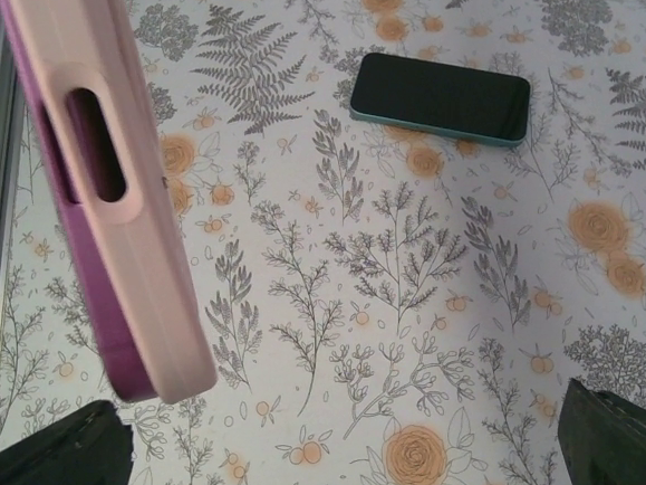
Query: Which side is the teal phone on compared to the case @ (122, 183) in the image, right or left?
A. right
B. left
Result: A.
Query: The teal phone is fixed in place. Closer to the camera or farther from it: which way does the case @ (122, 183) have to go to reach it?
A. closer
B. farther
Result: B.
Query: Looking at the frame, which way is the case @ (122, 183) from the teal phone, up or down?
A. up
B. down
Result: B.
